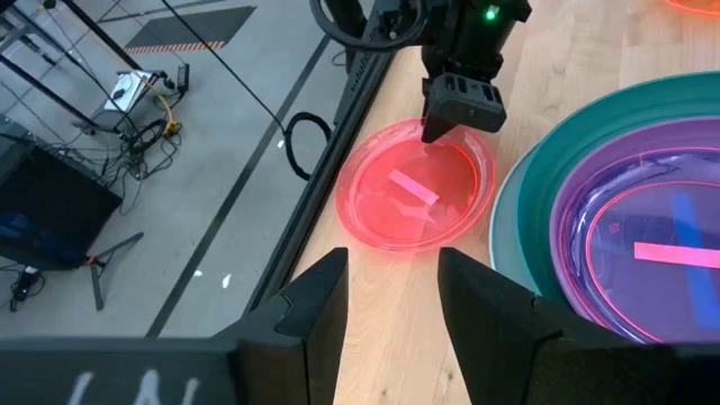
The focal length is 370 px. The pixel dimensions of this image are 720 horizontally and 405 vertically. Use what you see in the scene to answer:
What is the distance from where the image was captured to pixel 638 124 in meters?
0.28

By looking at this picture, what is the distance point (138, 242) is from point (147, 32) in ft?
9.12

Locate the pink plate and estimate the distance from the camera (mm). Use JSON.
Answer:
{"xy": [416, 185], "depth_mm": 364}

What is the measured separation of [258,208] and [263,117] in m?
0.68

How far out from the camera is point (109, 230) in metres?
2.08

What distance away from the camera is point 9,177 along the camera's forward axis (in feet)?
5.68

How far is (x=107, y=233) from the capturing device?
2079 mm

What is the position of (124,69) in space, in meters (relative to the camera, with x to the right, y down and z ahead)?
(-2.017, -1.161, 3.045)

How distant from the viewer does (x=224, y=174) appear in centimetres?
198.6

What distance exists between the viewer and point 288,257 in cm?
35.7

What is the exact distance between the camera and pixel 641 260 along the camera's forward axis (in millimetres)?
238

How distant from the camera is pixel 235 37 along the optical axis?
2913mm

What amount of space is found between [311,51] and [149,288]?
5.597 ft

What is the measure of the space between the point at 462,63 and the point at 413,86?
0.476 ft

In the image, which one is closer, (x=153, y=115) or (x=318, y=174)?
(x=318, y=174)

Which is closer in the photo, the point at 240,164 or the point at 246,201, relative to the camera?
the point at 246,201

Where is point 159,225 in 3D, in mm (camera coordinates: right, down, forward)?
(-1093, 102, 1942)

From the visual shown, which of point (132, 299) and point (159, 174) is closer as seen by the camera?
point (132, 299)
